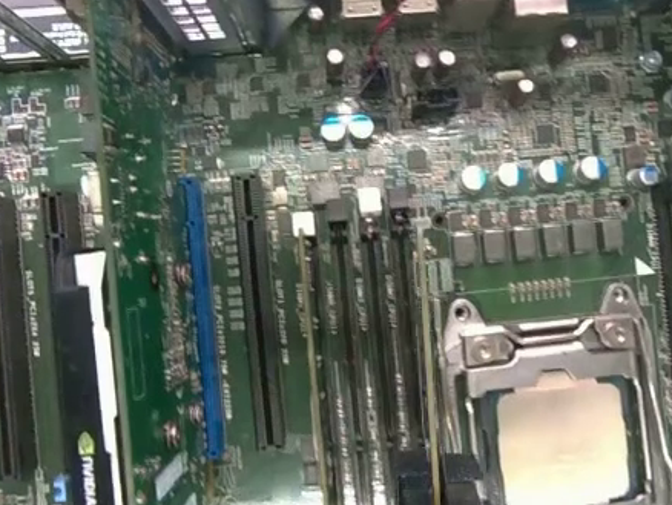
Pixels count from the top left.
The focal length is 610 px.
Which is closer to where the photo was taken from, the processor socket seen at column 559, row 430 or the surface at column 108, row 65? surface at column 108, row 65
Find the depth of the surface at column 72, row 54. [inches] 8.1
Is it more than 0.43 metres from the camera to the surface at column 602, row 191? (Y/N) N.
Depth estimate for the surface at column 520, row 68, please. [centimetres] 20.8
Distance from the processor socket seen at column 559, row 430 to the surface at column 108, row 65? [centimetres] 17.1
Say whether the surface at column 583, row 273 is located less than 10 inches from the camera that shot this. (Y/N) Y.
